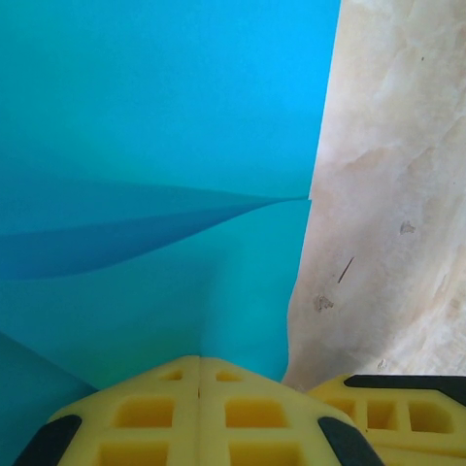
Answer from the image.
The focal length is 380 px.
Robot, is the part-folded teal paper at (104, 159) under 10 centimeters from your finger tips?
yes
